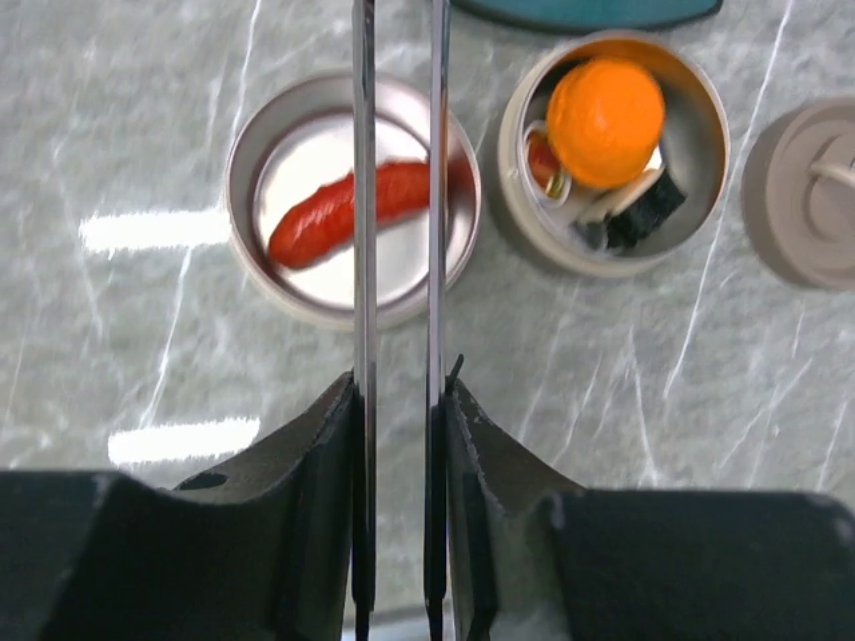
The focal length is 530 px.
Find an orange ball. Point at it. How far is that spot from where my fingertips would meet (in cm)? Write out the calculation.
Where the fingertips would meet: pixel (404, 386), depth ≈ 14.9 cm
Orange ball: pixel (607, 106), depth ≈ 24.3 cm
Forward = object depth − fingertip depth = 24.3 − 14.9 = 9.4 cm
Right of the fingertips ≈ 9.1 cm
Down from the fingertips ≈ -11.9 cm
Straight-line distance = √(forward² + right² + down²) = √(9.4² + 9.1² + (-11.9)²) = 17.7 cm
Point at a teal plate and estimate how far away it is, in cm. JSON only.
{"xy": [657, 19], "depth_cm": 28.2}
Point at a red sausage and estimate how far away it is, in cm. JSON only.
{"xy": [315, 226], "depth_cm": 24.4}
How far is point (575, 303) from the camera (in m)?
0.304
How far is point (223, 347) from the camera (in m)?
0.271
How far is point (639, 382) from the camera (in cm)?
31.3
